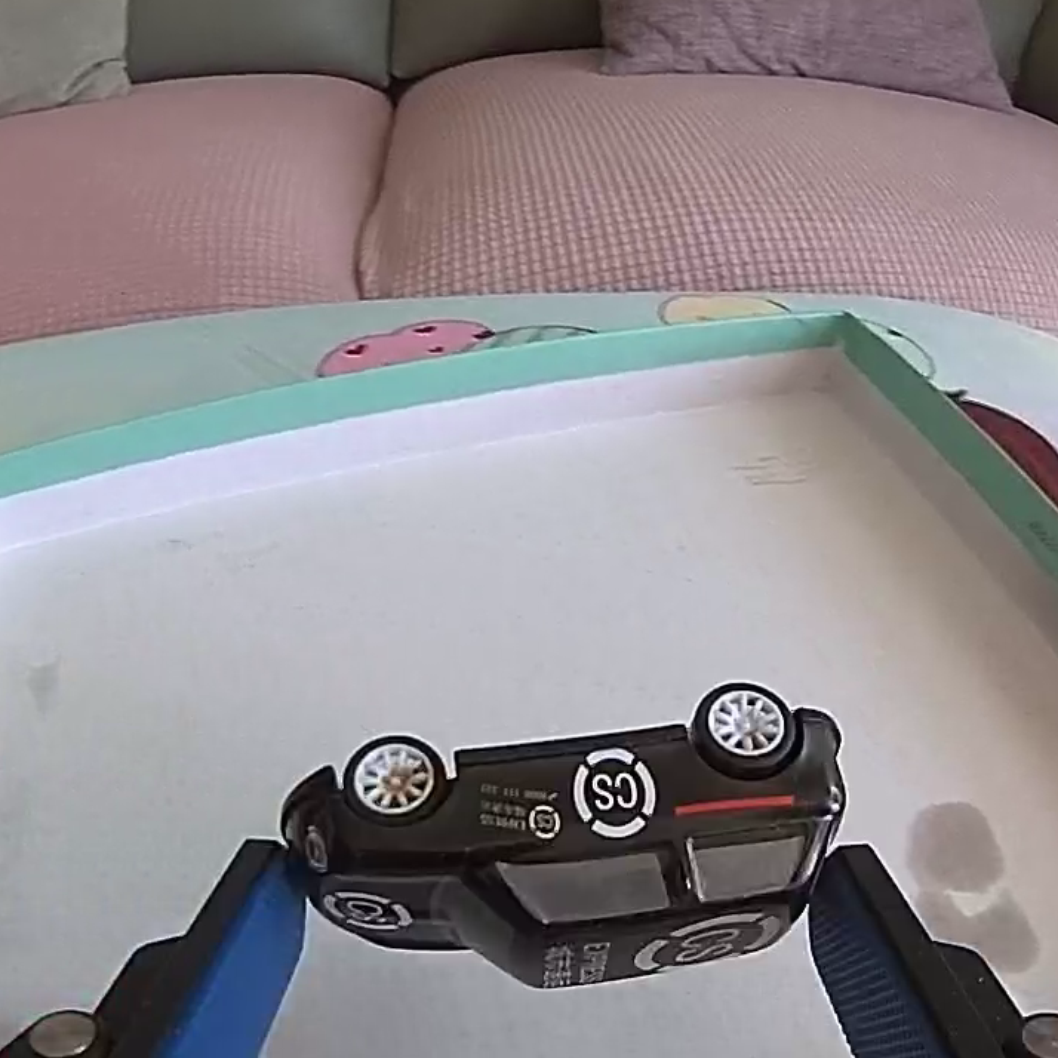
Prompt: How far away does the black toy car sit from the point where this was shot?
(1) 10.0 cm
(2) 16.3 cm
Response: 1

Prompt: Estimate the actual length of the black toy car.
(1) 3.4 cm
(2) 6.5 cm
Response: 2

